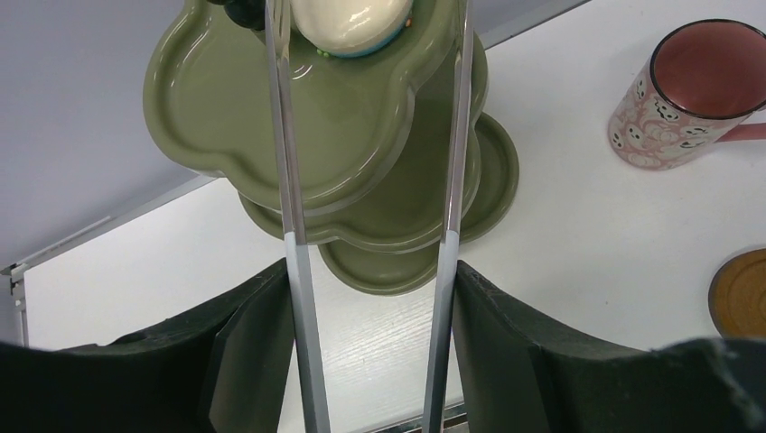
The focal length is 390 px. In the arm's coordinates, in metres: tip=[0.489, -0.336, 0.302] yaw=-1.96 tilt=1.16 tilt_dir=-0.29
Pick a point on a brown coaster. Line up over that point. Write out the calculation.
Brown coaster: at (738, 288)
Going straight down, the gripper lands at: (448, 303)
Offset right in the picture ≈ 0.265 m
Offset up in the picture ≈ 0.010 m
Picture right, in the arm's axes = (cos(yaw), sin(yaw)) = (cos(-1.96), sin(-1.96)) = (-0.379, -0.925)
Picture up, in the arm's axes = (-sin(yaw), cos(yaw)) = (0.925, -0.379)
Move = offset right * picture right + offset up * picture up = 0.265 * (-0.379, -0.925) + 0.010 * (0.925, -0.379) = (-0.091, -0.249) m
Target = tip + move = (0.489, -0.336) + (-0.091, -0.249) = (0.398, -0.585) m
Distance to move = sqrt((-0.091)^2 + (-0.249)^2) = 0.265 m
Lined up already (within 0.02 m)? 0.265 >= 0.02, so no
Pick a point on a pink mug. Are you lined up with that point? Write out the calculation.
Pink mug: at (695, 94)
Going straight down, the gripper lands at: (448, 303)
Offset right in the picture ≈ 0.229 m
Offset up in the picture ≈ 0.174 m
Picture right, in the arm's axes = (cos(yaw), sin(yaw)) = (cos(-1.96), sin(-1.96)) = (-0.379, -0.925)
Picture up, in the arm's axes = (-sin(yaw), cos(yaw)) = (0.925, -0.379)
Move = offset right * picture right + offset up * picture up = 0.229 * (-0.379, -0.925) + 0.174 * (0.925, -0.379) = (0.074, -0.278) m
Target = tip + move = (0.489, -0.336) + (0.074, -0.278) = (0.563, -0.614) m
Distance to move = sqrt(0.074^2 + (-0.278)^2) = 0.288 m
Lined up (within 0.02 m)? 0.288 >= 0.02, so no
